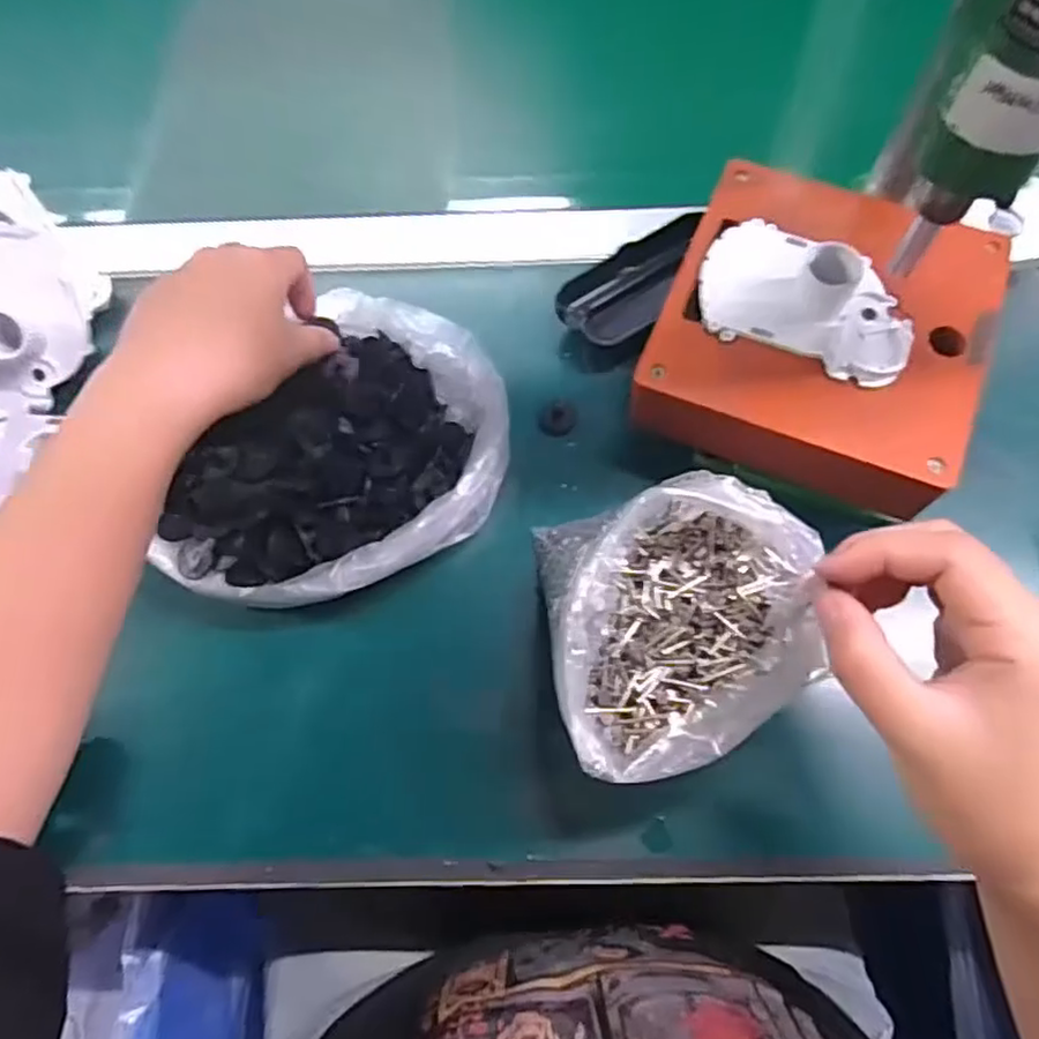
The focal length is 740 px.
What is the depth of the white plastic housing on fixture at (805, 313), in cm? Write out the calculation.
Edges: (701, 264), (914, 338)
Physical size: about 10.6 cm
Apparent size = sqrt((914 - 701)^2 + (338 - 264)^2) = 225 px
Depth = focal length * physical size / apparent size = 740 * 10.6 / 225 = 34.9 cm
